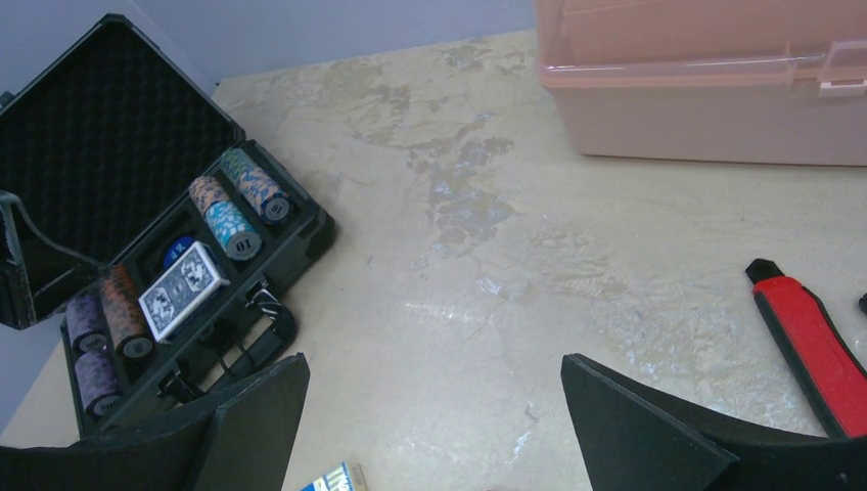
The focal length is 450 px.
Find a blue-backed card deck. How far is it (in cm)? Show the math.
Pixel: (190, 280)
Opposite edges: (149, 323), (213, 261)
Size in the image = sqrt((213 - 149)^2 + (323 - 261)^2) = 89 px
Physical size: about 9.3 cm
Distance from the camera = focal length * physical size / size in the image = 450 * 9.3 / 89 = 47.0 cm
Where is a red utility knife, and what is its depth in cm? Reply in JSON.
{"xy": [826, 367], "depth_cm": 26.8}
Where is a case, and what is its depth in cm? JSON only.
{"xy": [116, 132], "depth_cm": 56.2}
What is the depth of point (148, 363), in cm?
47.9
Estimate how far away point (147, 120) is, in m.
0.57
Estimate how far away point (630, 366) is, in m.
0.33
